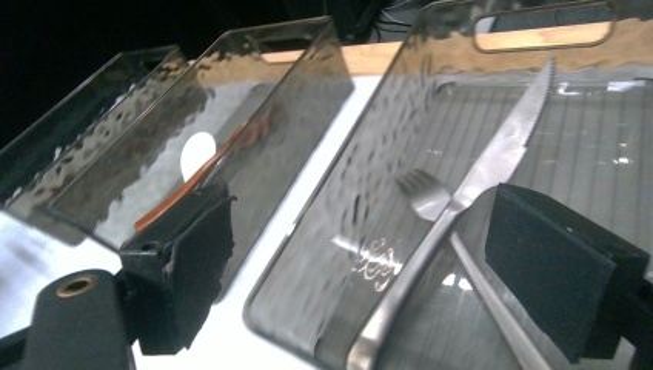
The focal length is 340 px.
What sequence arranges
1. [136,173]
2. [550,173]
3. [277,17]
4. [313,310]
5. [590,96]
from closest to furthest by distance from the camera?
1. [313,310]
2. [550,173]
3. [590,96]
4. [136,173]
5. [277,17]

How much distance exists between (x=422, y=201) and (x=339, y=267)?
7.3cm

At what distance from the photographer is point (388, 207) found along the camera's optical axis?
24.2 cm

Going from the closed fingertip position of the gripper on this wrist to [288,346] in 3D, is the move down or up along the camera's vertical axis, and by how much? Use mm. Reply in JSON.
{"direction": "down", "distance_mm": 75}

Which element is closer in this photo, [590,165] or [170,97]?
[590,165]

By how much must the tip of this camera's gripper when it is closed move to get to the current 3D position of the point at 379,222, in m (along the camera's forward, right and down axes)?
(0.124, 0.029, 0.020)

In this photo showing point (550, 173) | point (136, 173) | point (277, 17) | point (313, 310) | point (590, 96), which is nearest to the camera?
point (313, 310)

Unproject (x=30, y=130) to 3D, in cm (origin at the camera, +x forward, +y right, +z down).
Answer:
(42.8, -38.1, -7.0)

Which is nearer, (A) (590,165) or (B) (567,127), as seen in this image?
(A) (590,165)

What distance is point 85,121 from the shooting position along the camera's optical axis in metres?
0.48

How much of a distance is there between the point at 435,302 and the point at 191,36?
1.50m

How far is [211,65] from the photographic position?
380 mm

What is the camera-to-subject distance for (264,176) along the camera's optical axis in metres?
0.26

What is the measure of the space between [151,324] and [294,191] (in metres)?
0.22

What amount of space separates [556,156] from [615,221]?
54mm

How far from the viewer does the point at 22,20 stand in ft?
2.97

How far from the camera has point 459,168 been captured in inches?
9.51

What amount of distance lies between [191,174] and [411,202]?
0.727ft

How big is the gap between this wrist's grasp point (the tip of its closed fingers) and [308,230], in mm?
66

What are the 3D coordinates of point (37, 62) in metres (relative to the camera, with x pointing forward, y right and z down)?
(0.938, -0.812, -0.344)

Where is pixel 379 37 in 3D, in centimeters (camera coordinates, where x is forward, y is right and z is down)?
(167.9, 27.1, -73.8)

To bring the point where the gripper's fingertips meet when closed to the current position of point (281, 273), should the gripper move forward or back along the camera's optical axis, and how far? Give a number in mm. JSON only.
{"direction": "forward", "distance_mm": 47}

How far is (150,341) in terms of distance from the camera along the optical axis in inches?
2.68

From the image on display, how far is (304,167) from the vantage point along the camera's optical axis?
303 millimetres

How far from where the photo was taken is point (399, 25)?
1686mm

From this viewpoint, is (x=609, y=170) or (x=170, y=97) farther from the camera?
(x=170, y=97)
